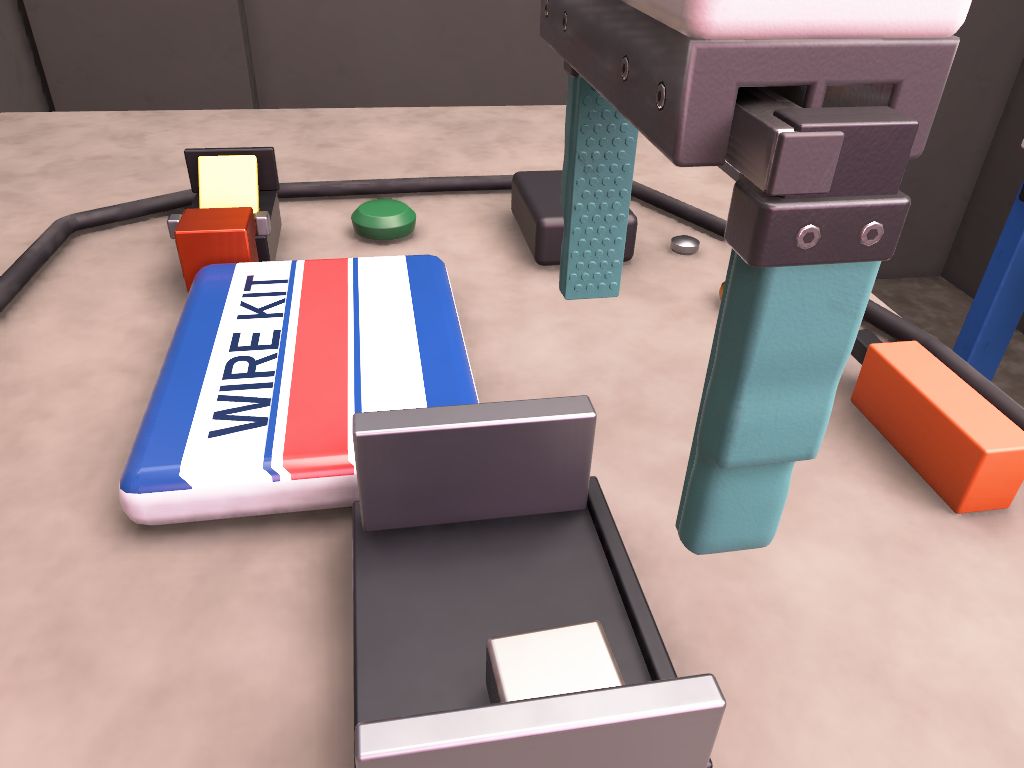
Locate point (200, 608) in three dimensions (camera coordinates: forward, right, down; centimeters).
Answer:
(35.1, -14.3, 10.3)

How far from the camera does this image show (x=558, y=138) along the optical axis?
98.4 cm

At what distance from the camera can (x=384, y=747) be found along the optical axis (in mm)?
213

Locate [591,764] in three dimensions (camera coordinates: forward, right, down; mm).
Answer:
(233, 24, 116)

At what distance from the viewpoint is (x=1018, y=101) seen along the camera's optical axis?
6.695ft

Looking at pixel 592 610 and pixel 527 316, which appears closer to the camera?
pixel 592 610

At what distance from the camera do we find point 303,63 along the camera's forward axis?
1.720 meters

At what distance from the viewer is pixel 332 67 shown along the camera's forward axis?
1.736m

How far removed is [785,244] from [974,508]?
374 millimetres

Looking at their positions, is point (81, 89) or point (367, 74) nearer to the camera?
point (81, 89)

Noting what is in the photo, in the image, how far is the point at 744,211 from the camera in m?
0.123

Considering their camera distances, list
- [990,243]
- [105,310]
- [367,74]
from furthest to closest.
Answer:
[990,243] → [367,74] → [105,310]

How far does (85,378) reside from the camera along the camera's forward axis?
19.73 inches

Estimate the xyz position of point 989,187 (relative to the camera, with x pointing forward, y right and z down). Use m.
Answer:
(2.157, 1.350, -0.556)

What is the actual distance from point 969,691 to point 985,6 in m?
2.170

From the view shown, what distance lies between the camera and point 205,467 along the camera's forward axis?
14.98 inches

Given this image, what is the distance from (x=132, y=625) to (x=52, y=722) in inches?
1.92

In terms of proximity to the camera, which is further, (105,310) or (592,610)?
(105,310)

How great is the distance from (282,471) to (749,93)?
0.312 m

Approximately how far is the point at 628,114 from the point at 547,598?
0.237m

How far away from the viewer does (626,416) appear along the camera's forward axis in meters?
0.485

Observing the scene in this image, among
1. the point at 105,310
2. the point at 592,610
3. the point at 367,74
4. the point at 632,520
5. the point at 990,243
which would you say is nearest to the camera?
the point at 592,610

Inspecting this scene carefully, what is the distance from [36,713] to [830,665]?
33.2 cm
